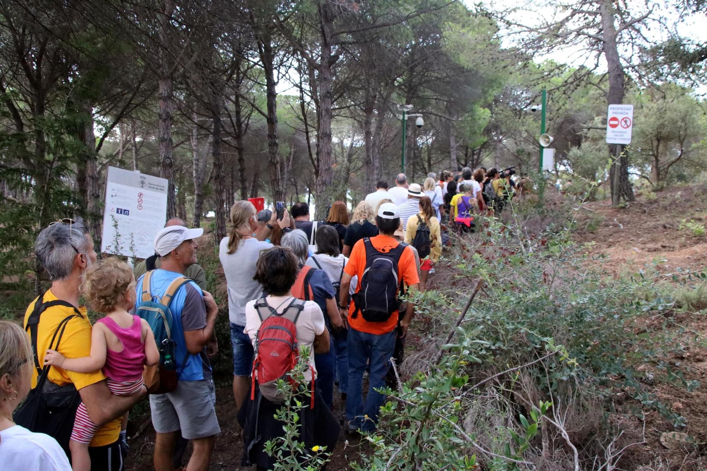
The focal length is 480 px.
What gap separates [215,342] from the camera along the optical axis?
3.35m

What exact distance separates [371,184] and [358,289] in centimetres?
1471

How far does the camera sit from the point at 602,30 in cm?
1144

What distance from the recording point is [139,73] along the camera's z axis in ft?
29.6

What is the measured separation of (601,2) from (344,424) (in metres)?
11.4

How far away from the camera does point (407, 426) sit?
3.08 meters

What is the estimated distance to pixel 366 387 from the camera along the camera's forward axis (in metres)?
4.93

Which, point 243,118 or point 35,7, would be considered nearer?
point 35,7

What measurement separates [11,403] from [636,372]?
318 centimetres

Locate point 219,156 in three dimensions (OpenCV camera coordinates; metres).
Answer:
(-3.82, -2.26, 13.59)

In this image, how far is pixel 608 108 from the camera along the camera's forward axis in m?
10.4

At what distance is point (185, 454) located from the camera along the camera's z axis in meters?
3.96

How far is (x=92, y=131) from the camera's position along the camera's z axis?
31.6 ft

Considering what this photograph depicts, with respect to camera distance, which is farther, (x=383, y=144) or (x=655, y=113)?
(x=383, y=144)

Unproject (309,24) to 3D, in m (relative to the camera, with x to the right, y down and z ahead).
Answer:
(-1.06, -5.11, 11.52)

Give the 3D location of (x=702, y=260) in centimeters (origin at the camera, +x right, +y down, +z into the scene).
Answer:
(457, 32, 625)

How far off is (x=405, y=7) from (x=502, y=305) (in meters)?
10.0

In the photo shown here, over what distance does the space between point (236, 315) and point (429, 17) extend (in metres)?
11.7

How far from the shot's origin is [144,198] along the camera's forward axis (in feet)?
20.2

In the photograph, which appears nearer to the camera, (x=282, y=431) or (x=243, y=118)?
(x=282, y=431)

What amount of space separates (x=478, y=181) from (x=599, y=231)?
9.07 ft

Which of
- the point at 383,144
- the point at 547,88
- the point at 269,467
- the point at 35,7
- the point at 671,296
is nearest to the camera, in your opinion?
the point at 269,467

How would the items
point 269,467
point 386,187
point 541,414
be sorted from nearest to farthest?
point 541,414, point 269,467, point 386,187
